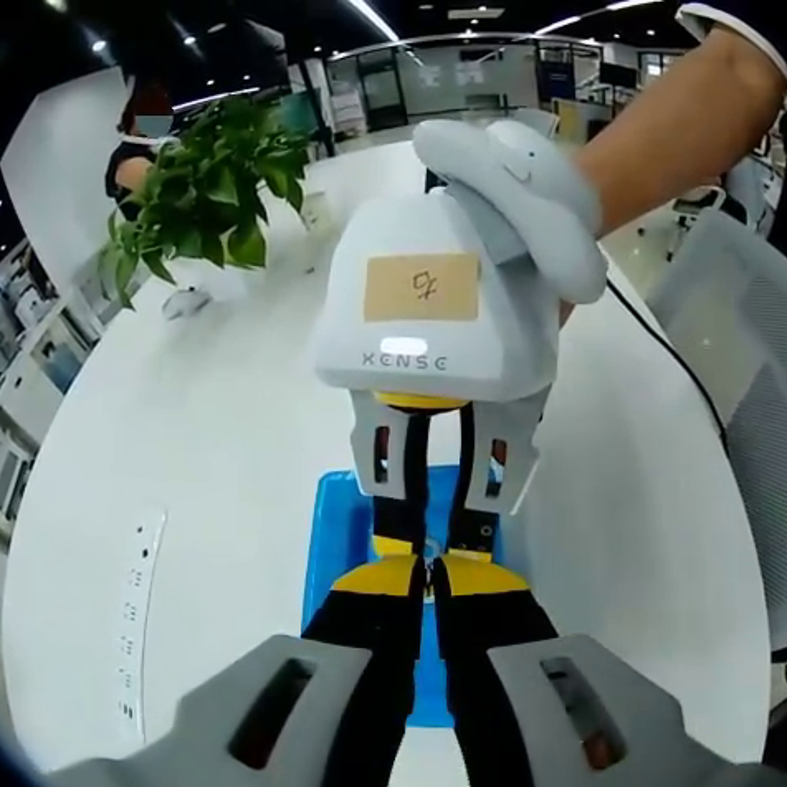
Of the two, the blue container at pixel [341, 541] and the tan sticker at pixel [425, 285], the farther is the blue container.
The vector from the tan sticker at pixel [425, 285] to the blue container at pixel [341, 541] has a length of 0.22 m.
